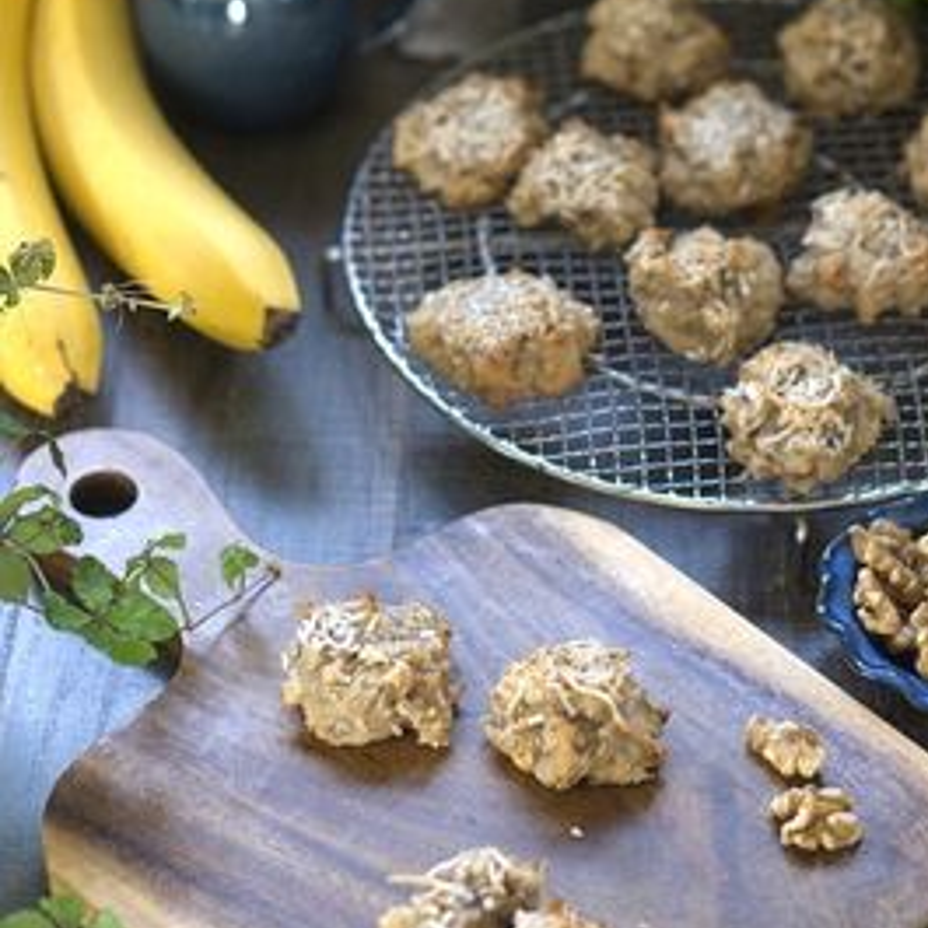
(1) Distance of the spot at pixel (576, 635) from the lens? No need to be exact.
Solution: 103 cm
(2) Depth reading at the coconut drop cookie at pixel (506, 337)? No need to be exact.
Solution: 108 cm
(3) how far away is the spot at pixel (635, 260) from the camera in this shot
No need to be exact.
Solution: 112 cm
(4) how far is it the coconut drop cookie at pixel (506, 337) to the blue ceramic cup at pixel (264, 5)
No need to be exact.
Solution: 16 cm
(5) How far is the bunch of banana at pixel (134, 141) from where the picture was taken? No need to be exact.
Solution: 116 cm
